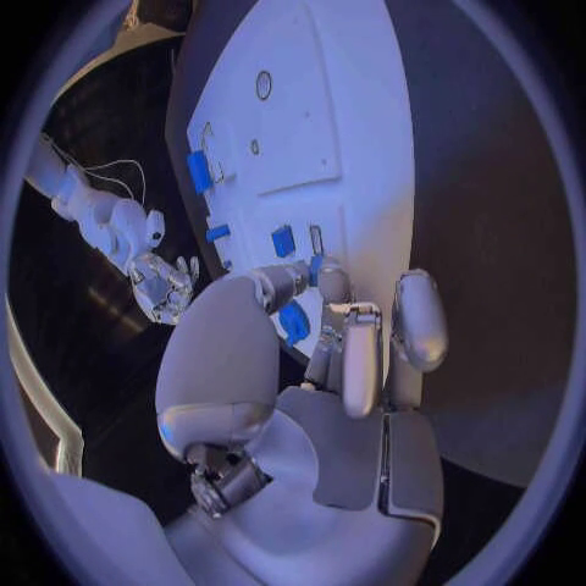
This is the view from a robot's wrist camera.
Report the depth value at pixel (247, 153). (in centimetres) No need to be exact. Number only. 16
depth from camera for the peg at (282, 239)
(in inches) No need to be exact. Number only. 6
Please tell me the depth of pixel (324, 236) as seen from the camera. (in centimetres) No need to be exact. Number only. 15
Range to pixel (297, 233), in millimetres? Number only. 170
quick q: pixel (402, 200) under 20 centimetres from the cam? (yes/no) Yes
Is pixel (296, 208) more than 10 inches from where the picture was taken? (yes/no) No
